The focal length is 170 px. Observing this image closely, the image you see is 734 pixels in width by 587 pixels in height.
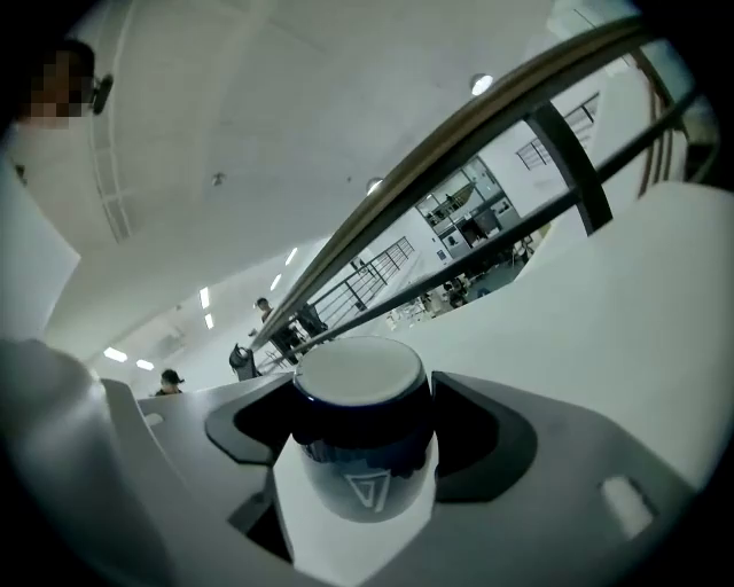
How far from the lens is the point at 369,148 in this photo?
348.0cm

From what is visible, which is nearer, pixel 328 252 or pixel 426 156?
pixel 426 156

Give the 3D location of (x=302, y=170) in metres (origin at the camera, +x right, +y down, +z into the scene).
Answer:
(-1.244, -2.352, 2.855)

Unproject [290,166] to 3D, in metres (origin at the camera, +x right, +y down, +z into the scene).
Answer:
(-1.388, -2.289, 2.636)

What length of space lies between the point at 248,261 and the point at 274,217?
97.5 cm

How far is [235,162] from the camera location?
74.15 inches

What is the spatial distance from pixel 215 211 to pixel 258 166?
3.314ft

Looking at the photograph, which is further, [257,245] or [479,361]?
[257,245]

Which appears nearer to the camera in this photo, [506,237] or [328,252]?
[506,237]

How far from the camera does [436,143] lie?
243 millimetres

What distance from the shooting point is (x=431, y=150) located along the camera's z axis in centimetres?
25.1

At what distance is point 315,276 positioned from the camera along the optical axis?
53.1 cm

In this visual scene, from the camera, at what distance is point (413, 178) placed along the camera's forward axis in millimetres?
288

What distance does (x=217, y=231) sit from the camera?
6.830ft

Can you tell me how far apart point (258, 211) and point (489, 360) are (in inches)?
136.68

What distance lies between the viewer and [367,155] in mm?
3629

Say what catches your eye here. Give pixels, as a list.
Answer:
- dark blue cup [361, 441]

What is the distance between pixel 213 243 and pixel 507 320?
319.1 cm
